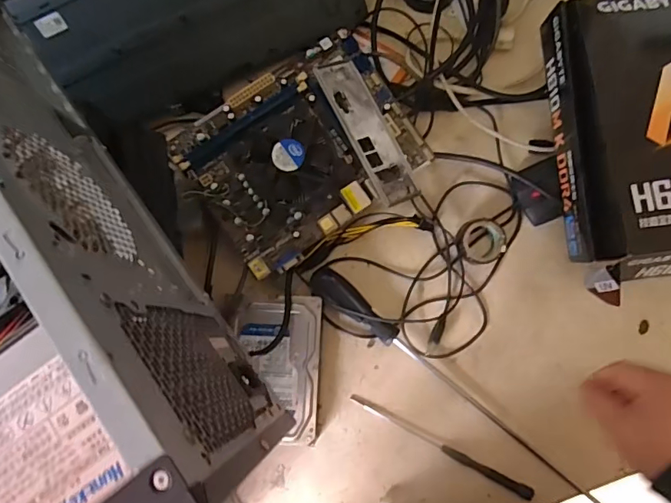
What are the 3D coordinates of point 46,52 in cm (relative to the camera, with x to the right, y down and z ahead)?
(-27.9, -19.2, 47.0)

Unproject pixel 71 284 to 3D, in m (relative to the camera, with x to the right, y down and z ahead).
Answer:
(-0.098, 0.012, 0.180)

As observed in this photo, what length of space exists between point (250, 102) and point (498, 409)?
0.388 m

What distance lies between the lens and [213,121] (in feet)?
1.596

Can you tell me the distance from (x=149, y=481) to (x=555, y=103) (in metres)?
0.443

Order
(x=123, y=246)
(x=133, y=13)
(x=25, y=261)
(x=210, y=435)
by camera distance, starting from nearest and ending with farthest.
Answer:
(x=25, y=261) < (x=210, y=435) < (x=123, y=246) < (x=133, y=13)

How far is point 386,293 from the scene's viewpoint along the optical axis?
50.0 centimetres

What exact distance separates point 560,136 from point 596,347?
0.690ft

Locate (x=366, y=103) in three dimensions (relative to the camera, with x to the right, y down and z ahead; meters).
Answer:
(0.031, -0.146, 0.481)

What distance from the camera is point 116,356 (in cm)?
17.4

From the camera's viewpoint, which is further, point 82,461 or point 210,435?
point 210,435

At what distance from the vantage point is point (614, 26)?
0.400 m

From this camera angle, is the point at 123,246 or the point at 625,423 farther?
the point at 625,423

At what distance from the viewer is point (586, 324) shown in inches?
19.07

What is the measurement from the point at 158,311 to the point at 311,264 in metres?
0.275

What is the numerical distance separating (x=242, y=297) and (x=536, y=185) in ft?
1.022

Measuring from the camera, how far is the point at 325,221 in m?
0.476

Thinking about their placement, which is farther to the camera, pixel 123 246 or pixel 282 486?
pixel 282 486

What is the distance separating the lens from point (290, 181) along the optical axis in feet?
1.509

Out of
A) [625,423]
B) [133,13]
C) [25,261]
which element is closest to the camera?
[25,261]

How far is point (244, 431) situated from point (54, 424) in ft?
0.277

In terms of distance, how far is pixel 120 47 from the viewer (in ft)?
1.575

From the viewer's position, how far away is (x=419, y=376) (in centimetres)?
48.4
